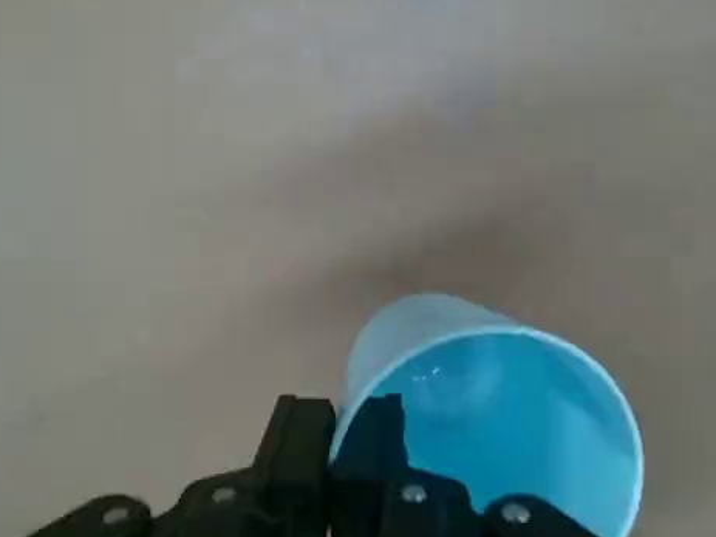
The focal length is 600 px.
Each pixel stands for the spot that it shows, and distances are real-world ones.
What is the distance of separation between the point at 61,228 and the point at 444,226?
23.1cm

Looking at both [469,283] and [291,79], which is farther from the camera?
[469,283]

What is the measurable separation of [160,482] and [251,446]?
0.071 metres

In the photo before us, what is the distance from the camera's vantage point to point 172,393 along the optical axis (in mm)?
396

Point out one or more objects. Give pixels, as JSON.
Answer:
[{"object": "cup", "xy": [537, 424]}]

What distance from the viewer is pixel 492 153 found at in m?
0.338

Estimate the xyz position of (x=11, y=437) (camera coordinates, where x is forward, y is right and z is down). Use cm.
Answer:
(41.2, -23.2, 11.3)

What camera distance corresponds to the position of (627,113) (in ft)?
1.073

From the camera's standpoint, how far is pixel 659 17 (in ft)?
1.020

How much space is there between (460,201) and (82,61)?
228mm

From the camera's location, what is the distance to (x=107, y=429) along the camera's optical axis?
40.7cm

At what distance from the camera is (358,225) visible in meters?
0.355

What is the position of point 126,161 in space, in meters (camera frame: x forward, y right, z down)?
(0.350, -0.135, -0.063)

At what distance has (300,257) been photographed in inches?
14.28

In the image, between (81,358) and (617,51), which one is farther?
(81,358)

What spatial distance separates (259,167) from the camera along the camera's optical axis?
347mm

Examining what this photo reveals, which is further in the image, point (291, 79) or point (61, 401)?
point (61, 401)

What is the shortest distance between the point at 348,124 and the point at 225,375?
17.8 cm
